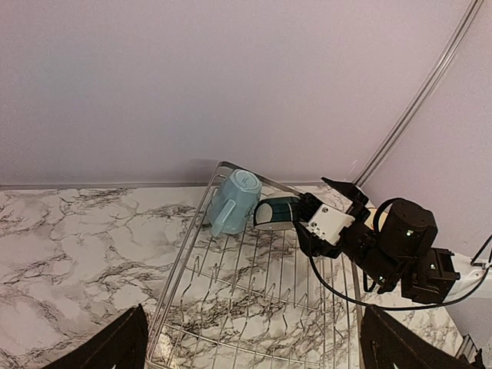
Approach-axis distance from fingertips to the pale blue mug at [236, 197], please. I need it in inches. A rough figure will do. 13 in
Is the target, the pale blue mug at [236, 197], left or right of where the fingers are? left
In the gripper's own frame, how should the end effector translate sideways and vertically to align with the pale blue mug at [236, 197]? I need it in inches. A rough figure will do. 1 in to the left and 4 in down
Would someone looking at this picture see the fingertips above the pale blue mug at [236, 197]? no
